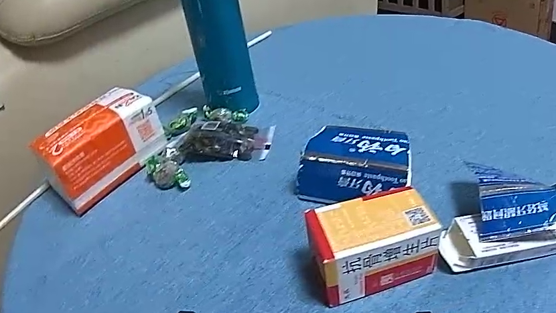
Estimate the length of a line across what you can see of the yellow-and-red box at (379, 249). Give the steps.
Physical size ≈ 6.6 cm
Edges: (364, 196), (390, 288)
Size in the image = √((390 - 364)² + (288 - 196)²) = 96 px
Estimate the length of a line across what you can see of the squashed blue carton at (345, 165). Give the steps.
Physical size ≈ 9.2 cm
Edges: (299, 165), (410, 165)
Size in the image = 410 - 299 = 111 px
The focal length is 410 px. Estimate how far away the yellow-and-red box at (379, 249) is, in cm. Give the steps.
Depth = focal length × physical size / size in the image = 410 × 6.6 / 96 = 28.2 cm
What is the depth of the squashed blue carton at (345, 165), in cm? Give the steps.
Depth = focal length × physical size / size in the image = 410 × 9.2 / 111 = 34.0 cm
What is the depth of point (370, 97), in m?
0.484
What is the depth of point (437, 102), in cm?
46.2
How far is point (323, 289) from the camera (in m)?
0.279
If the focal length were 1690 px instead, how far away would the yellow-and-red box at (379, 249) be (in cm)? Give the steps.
Depth = focal length × physical size / size in the image = 1690 × 6.6 / 96 = 116.2 cm
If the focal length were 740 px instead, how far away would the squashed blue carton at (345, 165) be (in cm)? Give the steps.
Depth = focal length × physical size / size in the image = 740 × 9.2 / 111 = 61.3 cm
